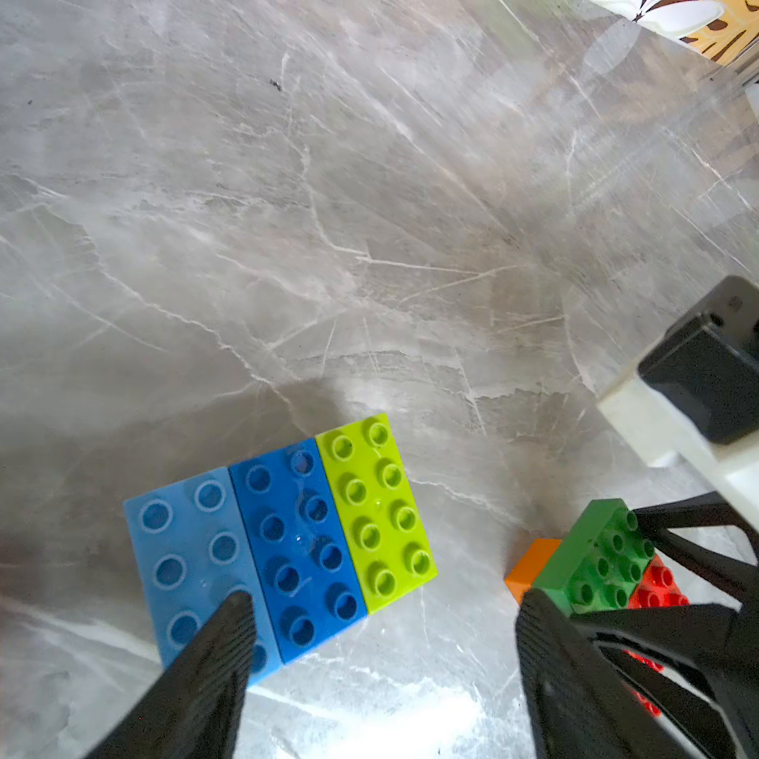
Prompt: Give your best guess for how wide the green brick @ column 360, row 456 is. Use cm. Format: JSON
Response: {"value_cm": 3}

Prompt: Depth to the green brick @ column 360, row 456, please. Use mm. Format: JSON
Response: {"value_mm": 166}

